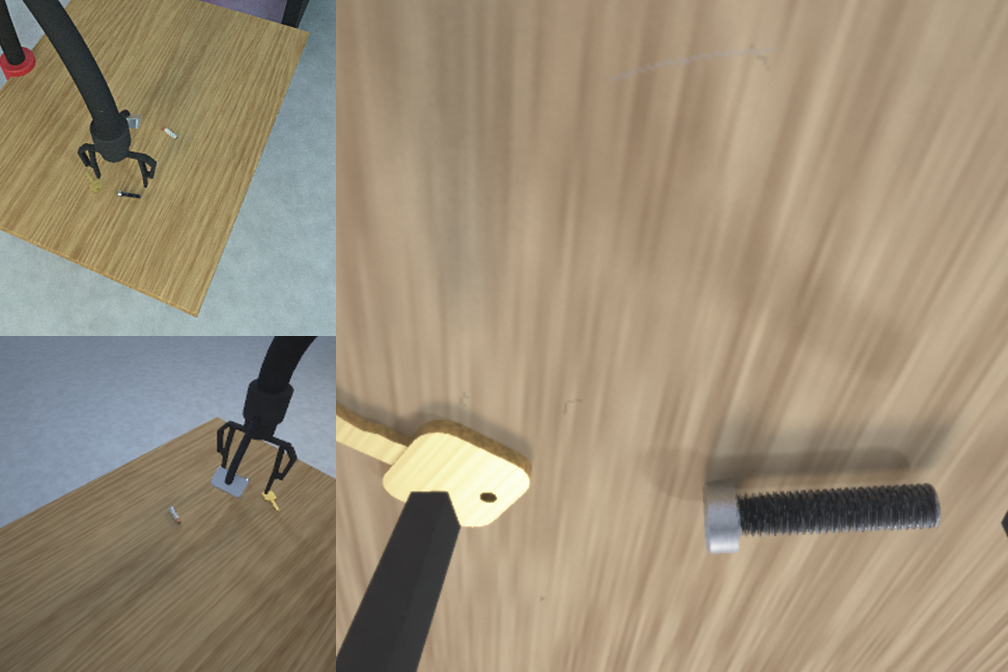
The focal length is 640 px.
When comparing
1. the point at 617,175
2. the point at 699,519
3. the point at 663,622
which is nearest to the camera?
the point at 617,175

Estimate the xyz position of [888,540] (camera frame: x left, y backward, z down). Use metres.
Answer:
(-0.055, -0.162, 0.052)

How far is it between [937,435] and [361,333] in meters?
0.119

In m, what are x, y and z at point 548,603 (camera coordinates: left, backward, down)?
(0.035, -0.179, 0.075)

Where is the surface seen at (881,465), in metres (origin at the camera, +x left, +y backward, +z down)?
(-0.047, -0.144, 0.029)

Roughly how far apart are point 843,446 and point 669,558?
0.058 metres

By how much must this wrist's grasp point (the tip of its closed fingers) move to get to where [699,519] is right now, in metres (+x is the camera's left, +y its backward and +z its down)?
(0.004, -0.040, 0.013)

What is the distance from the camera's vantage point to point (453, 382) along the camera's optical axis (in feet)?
0.416

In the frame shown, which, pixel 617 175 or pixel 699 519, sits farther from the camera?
pixel 699 519

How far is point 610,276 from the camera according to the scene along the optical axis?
0.112 metres

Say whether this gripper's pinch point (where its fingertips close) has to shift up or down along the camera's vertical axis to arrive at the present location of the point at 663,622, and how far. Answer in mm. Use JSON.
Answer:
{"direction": "down", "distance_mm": 52}

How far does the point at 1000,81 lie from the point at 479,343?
0.317 feet

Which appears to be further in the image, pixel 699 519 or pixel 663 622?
pixel 663 622

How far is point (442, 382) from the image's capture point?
127 millimetres

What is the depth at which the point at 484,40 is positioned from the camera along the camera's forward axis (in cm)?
8.8

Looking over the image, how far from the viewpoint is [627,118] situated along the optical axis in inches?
3.72

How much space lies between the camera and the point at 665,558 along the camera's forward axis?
0.544ft

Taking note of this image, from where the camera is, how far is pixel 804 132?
0.314 ft

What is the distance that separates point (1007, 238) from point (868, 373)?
0.116 feet

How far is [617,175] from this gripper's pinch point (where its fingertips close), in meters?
0.061

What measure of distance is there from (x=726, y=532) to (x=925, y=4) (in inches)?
4.00

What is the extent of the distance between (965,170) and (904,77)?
0.063ft

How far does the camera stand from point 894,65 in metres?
0.090

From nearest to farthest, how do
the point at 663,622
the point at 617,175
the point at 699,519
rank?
the point at 617,175 < the point at 699,519 < the point at 663,622

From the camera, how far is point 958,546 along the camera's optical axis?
6.45 inches
